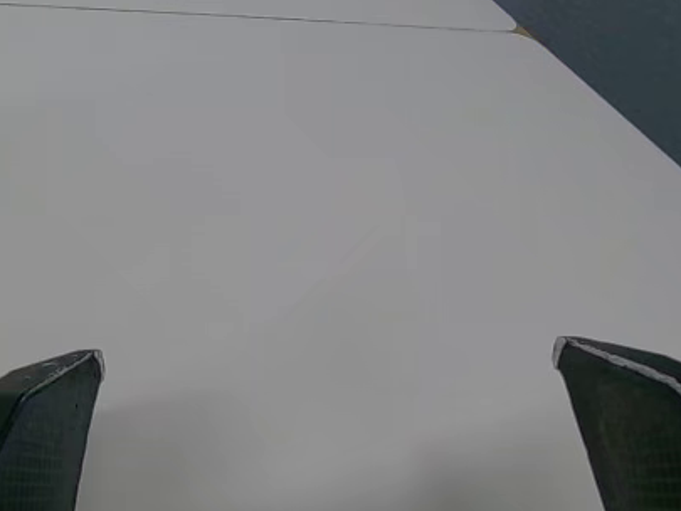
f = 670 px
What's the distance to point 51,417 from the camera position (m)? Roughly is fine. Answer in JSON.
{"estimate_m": 0.08}
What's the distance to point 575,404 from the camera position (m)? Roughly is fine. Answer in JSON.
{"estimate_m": 0.10}
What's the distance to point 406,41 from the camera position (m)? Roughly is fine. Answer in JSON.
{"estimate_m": 0.29}
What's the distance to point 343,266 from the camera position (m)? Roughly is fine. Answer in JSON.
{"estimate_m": 0.16}
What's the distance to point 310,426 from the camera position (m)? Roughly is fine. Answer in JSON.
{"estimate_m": 0.12}
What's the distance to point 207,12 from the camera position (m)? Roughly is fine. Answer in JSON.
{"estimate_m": 0.26}
